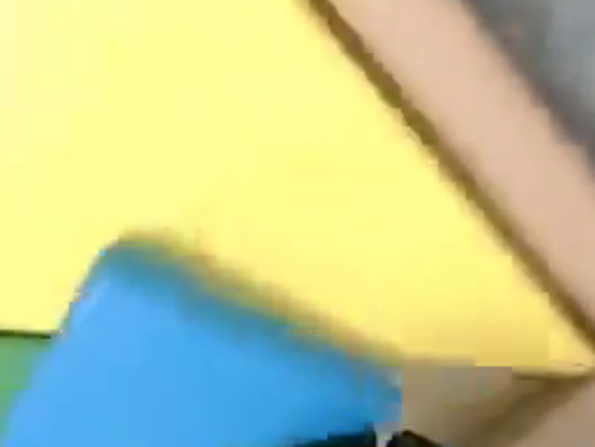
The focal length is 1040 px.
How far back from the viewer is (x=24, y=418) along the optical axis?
4.67 inches

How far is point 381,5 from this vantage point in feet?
0.351

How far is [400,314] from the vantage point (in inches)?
4.56

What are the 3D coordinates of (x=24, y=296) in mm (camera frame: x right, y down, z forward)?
(-29, 8, 118)

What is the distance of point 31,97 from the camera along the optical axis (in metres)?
0.112

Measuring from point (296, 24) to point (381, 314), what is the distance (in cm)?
3.3

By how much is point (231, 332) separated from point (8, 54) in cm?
3.6

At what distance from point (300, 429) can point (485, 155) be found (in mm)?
37

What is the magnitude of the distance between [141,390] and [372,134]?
0.123 ft

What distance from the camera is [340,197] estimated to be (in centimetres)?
11.2

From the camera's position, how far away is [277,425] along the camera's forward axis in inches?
4.61

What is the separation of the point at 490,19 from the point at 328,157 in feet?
0.079

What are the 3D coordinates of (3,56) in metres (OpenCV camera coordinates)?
(-0.029, -0.017, 0.110)

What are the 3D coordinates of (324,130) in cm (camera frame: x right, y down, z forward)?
(0.3, -1.0, 11.0)

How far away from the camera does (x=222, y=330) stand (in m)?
0.113

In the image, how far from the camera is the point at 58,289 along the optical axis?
0.385 feet

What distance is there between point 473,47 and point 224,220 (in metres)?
0.032

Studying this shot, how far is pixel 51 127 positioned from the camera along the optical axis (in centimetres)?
11.2
